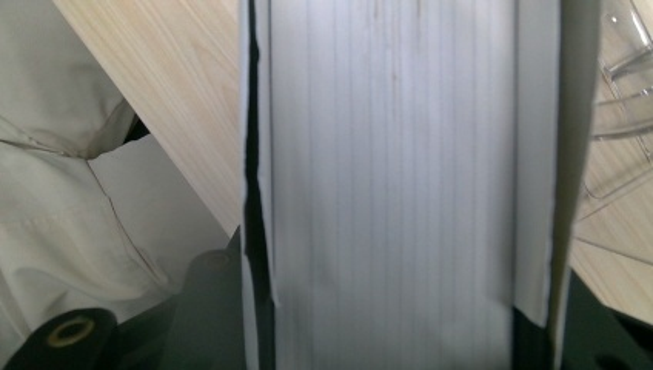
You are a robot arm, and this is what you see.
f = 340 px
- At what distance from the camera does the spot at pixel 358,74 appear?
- In camera coordinates, the spot at pixel 358,74 has a depth of 0.060 metres.
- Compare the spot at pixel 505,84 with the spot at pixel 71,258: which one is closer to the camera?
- In the depth comparison of the spot at pixel 505,84 and the spot at pixel 71,258, the closer one is the spot at pixel 505,84.
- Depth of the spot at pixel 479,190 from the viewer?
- Along the camera's viewing axis, the spot at pixel 479,190 is 0.062 metres out.
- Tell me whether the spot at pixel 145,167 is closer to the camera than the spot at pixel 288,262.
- no
